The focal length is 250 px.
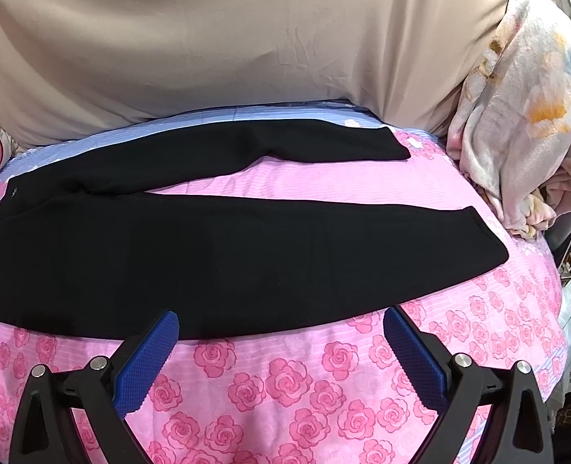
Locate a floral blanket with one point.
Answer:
[527, 112]

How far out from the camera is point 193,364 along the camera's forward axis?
0.183 meters

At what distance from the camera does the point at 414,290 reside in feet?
0.816

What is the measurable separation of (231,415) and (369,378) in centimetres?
12.0

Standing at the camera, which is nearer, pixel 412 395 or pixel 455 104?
pixel 412 395

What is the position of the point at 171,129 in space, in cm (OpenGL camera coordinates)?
(-22.5, 20.4, -43.9)

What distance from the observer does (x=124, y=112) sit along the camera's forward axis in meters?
0.444

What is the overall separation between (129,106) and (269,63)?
0.315 m

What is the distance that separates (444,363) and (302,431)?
0.149m

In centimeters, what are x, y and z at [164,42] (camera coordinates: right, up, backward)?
(-23.0, 36.9, -34.8)

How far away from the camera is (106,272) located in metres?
0.231

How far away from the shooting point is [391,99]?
477mm

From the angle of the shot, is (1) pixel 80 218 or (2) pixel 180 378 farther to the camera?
(1) pixel 80 218

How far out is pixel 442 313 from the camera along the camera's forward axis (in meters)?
0.232

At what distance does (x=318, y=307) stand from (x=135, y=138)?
472mm

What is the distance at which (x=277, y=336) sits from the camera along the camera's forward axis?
0.210 metres

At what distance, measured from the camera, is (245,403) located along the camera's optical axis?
16.7cm

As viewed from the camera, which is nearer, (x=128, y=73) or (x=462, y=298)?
(x=462, y=298)
